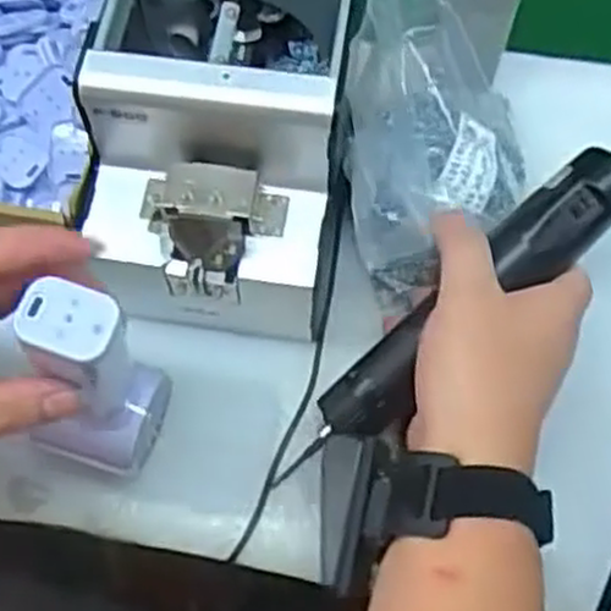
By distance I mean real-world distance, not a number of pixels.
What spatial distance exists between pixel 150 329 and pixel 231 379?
56mm

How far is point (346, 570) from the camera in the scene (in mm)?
428

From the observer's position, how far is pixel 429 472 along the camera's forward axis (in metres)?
0.392

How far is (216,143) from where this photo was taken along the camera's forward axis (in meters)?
0.454

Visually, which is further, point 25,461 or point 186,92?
point 25,461

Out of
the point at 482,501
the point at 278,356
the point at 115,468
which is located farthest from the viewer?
the point at 278,356

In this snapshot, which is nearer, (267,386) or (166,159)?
(166,159)

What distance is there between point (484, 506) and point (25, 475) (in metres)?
0.243

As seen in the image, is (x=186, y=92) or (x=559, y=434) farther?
(x=559, y=434)

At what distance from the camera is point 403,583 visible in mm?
378

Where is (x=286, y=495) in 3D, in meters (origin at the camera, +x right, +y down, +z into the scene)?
(-0.010, 0.098, 0.495)

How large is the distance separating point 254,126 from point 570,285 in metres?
0.174

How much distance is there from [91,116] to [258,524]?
223 mm

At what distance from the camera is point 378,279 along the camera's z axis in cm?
53.0

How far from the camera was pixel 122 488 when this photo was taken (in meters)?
0.497

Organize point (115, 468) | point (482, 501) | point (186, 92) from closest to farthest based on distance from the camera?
point (482, 501) < point (186, 92) < point (115, 468)

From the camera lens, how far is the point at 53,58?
22.09 inches

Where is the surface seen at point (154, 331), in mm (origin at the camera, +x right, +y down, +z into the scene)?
(-86, 15, 532)

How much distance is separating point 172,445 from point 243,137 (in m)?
0.174

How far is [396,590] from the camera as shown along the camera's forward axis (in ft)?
1.240

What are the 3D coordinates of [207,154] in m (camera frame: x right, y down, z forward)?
(-0.049, -0.075, 0.461)

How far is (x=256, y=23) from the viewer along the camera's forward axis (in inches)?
19.64

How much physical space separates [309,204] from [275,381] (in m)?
0.104
